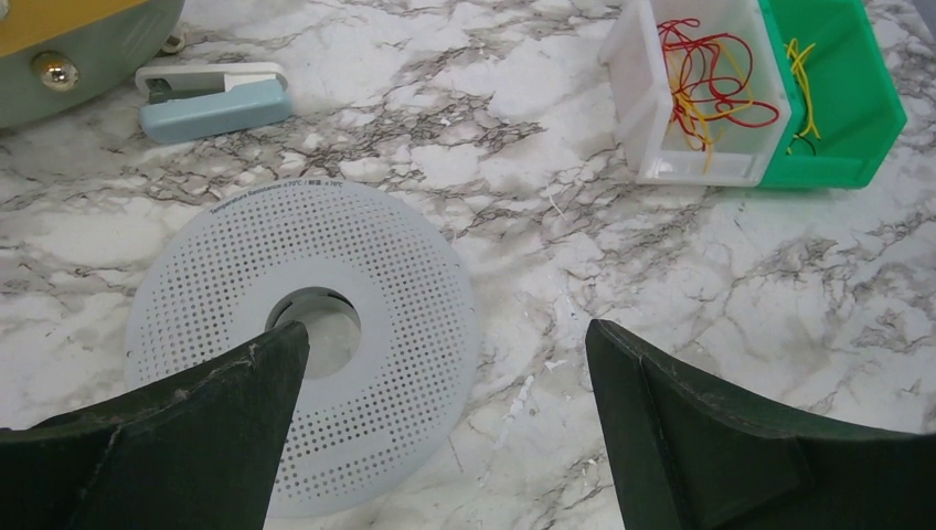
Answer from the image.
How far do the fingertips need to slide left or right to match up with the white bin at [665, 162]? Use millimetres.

Right 170 mm

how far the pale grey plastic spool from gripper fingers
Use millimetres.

179 mm

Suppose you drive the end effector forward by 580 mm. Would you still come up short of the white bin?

No

